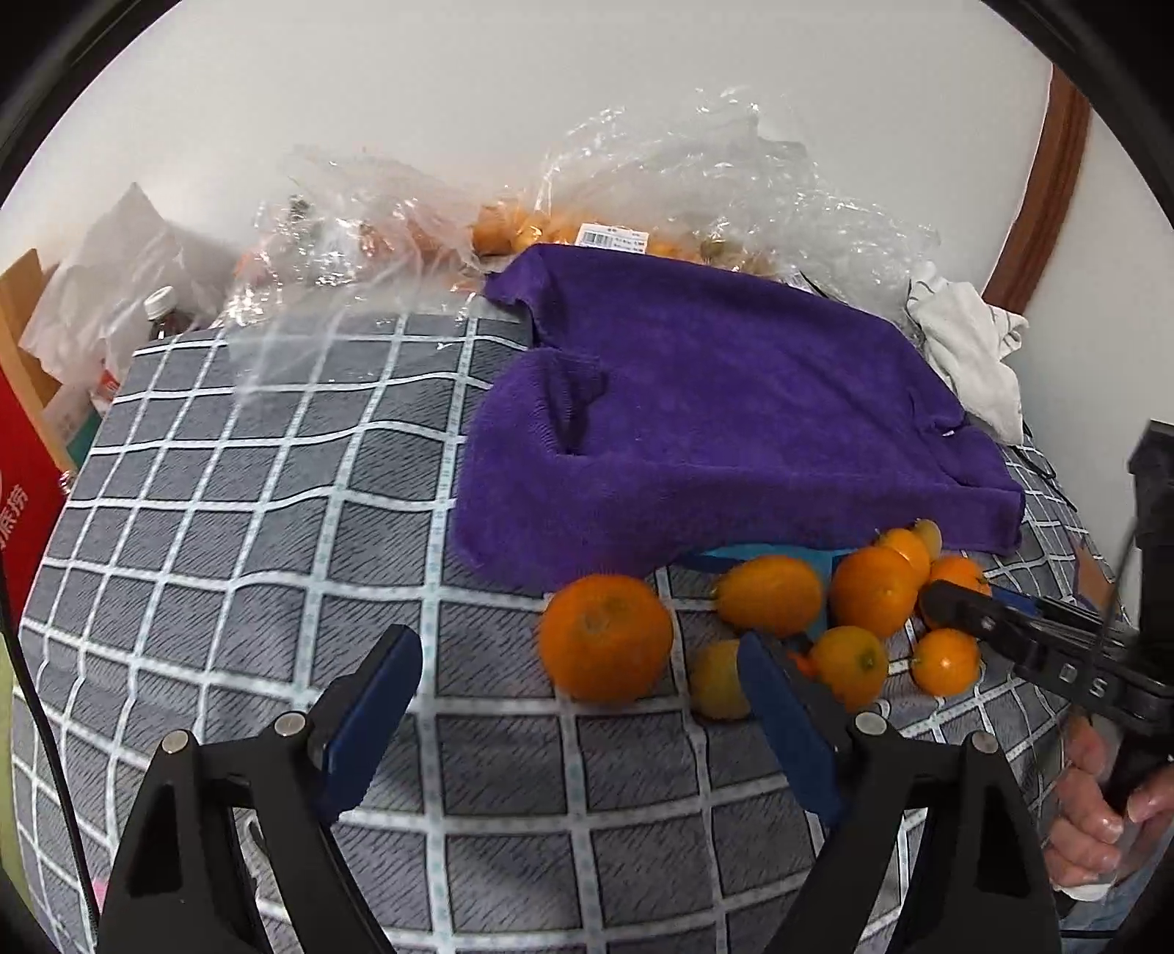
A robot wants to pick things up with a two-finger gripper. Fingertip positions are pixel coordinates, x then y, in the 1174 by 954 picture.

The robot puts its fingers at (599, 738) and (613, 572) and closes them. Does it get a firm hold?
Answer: Yes

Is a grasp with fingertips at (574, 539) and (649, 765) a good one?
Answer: No

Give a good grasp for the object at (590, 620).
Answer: [[553, 737], [641, 571]]

